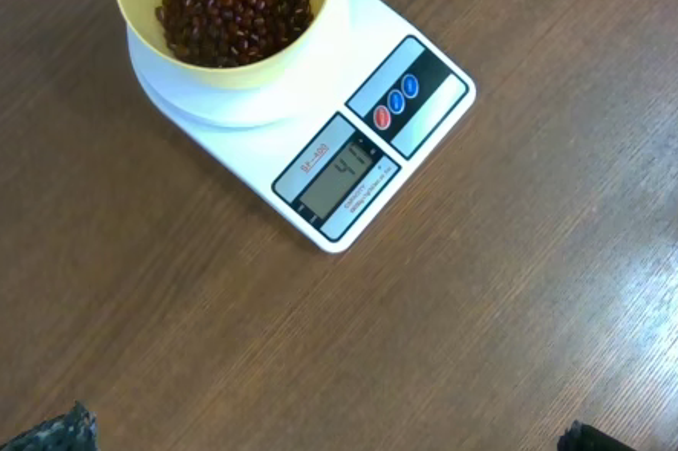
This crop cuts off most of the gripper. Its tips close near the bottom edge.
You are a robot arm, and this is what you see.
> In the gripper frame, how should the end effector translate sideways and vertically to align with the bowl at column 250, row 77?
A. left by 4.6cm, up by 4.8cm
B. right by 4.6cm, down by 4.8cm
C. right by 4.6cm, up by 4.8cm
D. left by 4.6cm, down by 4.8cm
A
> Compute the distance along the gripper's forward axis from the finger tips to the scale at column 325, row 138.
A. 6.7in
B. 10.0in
B
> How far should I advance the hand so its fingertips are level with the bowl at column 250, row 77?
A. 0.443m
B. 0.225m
B
